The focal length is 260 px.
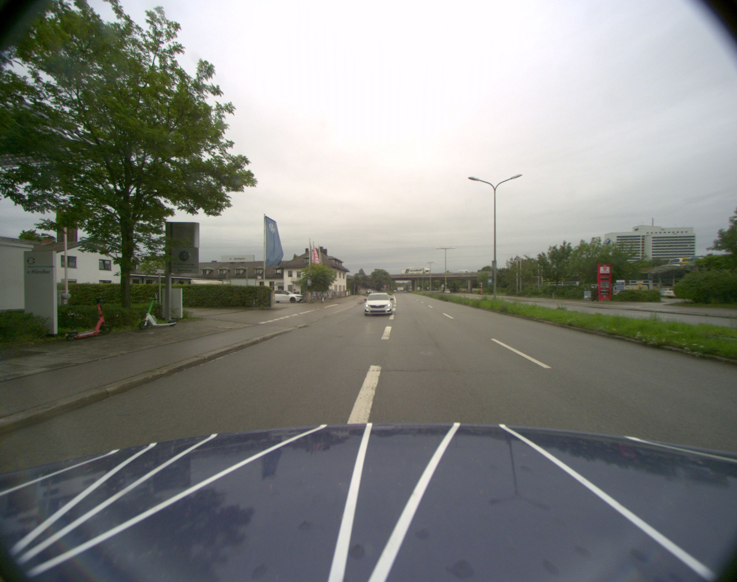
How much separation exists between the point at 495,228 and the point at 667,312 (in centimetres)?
1286

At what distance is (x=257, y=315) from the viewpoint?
16.5 m

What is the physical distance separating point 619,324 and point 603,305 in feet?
75.8

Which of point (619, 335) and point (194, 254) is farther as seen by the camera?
point (194, 254)

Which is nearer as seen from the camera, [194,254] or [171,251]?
[171,251]

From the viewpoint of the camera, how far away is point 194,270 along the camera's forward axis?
12.1m

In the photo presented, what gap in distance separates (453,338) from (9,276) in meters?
20.4

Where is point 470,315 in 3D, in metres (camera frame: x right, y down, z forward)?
(5.89, 1.29, 15.12)

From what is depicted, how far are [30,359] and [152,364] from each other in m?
2.87

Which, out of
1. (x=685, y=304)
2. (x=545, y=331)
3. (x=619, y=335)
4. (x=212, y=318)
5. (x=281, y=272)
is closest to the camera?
(x=619, y=335)

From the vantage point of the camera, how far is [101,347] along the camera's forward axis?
7.29 meters

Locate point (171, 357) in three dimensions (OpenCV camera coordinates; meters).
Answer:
(-5.07, 1.63, 6.62)

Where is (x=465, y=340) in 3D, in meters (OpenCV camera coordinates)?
(3.01, 1.48, 8.18)

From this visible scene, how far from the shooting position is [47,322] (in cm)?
761

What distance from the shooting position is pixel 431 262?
65.6 metres

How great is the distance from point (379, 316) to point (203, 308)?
1370 centimetres

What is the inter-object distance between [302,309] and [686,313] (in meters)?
26.7

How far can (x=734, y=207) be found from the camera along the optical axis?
754 inches

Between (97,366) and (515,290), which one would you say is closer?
(97,366)

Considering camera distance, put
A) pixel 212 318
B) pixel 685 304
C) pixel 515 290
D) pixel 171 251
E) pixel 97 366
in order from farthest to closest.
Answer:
pixel 515 290 → pixel 685 304 → pixel 212 318 → pixel 171 251 → pixel 97 366

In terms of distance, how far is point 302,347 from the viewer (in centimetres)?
818

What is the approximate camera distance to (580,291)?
112ft

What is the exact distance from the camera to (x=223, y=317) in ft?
49.5
